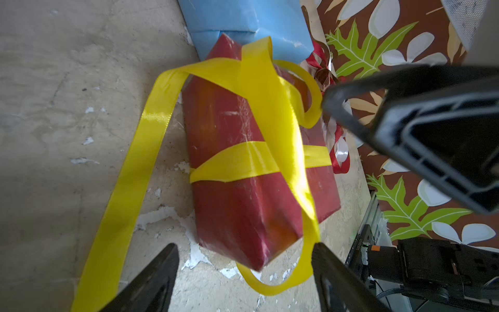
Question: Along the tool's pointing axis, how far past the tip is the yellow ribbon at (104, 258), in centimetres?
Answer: 0.6 cm

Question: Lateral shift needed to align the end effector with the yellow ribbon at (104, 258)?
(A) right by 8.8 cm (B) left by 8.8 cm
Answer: (B) left by 8.8 cm

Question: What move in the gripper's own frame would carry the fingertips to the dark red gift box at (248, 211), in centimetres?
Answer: right by 0.0 cm, up by 1.6 cm and forward by 1.3 cm

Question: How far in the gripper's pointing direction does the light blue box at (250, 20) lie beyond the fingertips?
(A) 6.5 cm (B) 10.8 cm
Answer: (B) 10.8 cm

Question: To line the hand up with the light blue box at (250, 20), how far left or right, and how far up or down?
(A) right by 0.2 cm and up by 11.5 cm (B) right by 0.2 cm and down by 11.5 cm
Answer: (A) right by 0.2 cm and up by 11.5 cm

